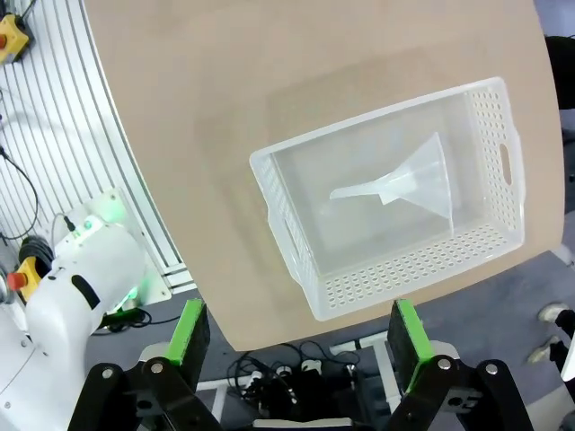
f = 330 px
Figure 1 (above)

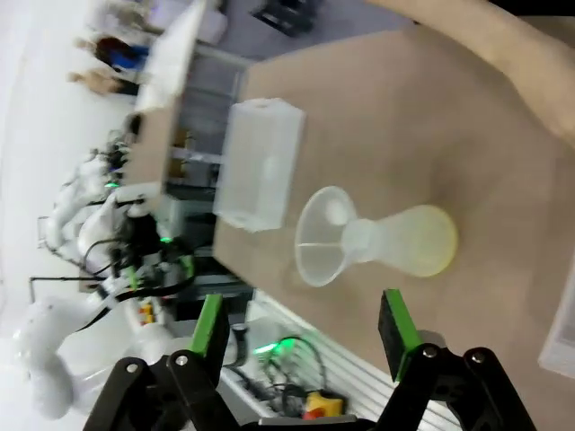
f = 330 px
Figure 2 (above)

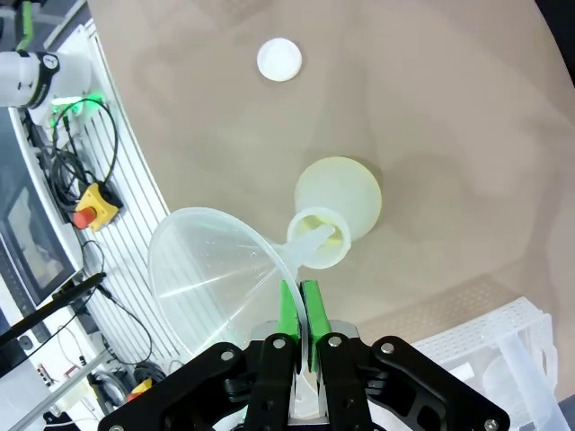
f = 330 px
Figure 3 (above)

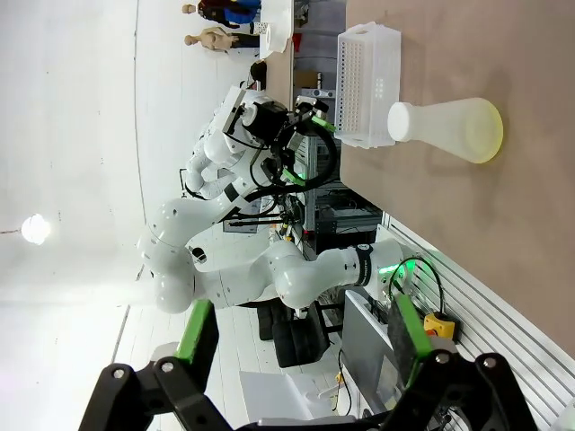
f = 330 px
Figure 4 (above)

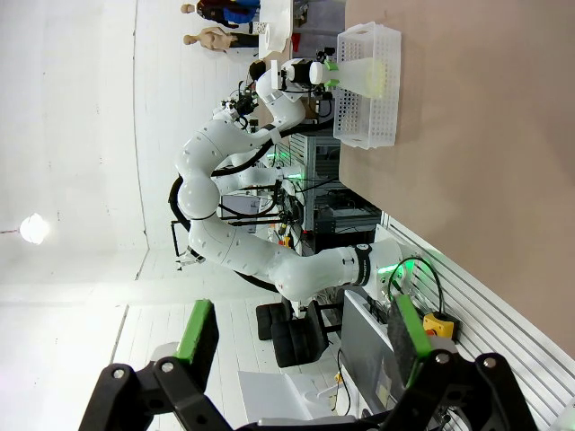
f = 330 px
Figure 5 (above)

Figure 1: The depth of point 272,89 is 354 mm.
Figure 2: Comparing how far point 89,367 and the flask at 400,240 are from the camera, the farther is point 89,367.
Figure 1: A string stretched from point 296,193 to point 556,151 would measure 404 mm.
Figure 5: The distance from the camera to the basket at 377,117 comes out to 667 mm.
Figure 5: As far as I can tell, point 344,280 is 908 mm from the camera.
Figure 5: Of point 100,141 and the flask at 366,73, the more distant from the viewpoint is point 100,141.
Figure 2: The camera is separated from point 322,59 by 652 mm.
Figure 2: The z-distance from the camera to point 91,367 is 2970 mm.
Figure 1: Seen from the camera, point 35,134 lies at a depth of 500 mm.
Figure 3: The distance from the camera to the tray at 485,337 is 334 mm.
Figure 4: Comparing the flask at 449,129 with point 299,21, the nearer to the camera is the flask at 449,129.
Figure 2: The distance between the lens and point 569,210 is 290 mm.
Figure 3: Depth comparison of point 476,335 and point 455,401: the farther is point 476,335.
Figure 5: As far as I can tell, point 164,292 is 3960 mm from the camera.
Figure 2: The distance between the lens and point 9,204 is 3117 mm.
